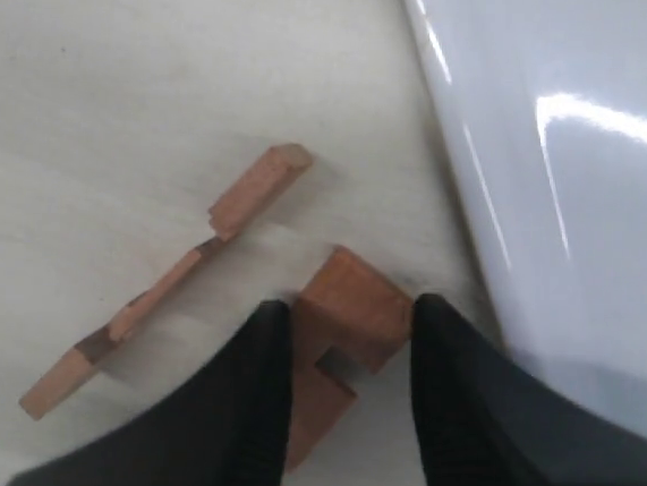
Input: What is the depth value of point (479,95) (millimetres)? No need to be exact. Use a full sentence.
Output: Measured from the camera, point (479,95) is 115 millimetres away.
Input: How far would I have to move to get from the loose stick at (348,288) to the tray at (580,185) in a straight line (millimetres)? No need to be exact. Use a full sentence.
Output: distance from the loose stick at (348,288) to the tray at (580,185) is roughly 54 millimetres
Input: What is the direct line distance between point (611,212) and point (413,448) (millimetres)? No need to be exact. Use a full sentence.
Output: The 3D distance between point (611,212) and point (413,448) comes to 70 millimetres.
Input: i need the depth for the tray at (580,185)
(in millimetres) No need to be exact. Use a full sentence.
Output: In this image, the depth of the tray at (580,185) is roughly 118 millimetres.
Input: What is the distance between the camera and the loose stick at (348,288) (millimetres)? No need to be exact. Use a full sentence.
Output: The photo places the loose stick at (348,288) at a depth of 123 millimetres.
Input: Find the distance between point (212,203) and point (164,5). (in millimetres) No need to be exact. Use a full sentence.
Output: The straight-line distance between point (212,203) and point (164,5) is 45 millimetres.
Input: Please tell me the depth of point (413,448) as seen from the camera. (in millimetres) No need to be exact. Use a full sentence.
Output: Relative to the camera, point (413,448) sits at a depth of 136 millimetres.
